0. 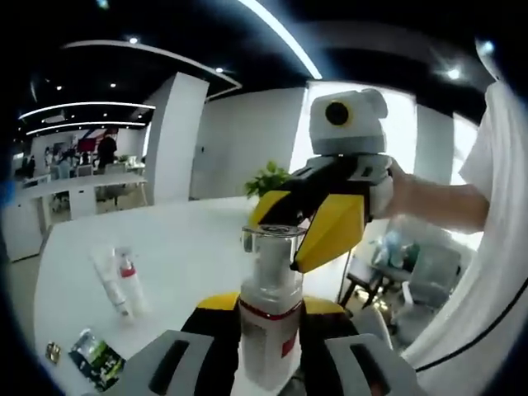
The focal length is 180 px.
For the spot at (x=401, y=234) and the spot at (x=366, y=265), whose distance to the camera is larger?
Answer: the spot at (x=401, y=234)
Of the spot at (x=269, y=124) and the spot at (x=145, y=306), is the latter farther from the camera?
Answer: no
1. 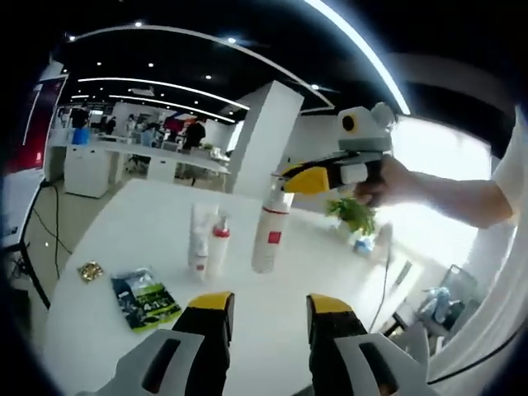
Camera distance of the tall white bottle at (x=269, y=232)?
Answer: 0.19 m
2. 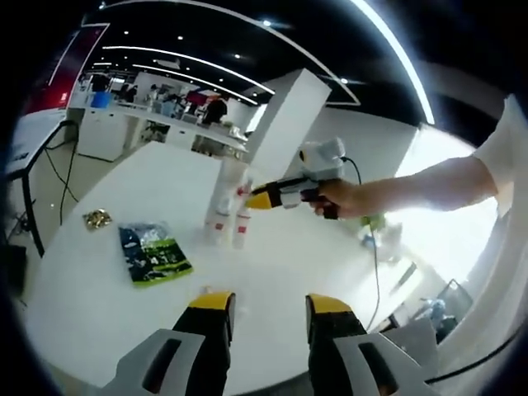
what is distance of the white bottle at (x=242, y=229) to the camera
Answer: 0.34 m
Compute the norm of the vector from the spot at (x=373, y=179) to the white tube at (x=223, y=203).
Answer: 2.64 m
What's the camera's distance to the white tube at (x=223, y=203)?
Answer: 0.34 m
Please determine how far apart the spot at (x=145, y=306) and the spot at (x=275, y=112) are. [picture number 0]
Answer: 2.88 m
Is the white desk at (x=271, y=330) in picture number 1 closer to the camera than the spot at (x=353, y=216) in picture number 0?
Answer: no
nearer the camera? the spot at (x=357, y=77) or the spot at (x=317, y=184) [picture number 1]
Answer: the spot at (x=317, y=184)
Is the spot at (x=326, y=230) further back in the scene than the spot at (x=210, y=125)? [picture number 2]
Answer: no
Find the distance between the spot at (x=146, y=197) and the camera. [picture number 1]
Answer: 0.66 m
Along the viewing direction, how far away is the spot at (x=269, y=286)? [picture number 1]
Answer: 0.45 m
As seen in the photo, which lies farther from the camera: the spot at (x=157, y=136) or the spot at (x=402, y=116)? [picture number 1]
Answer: the spot at (x=157, y=136)
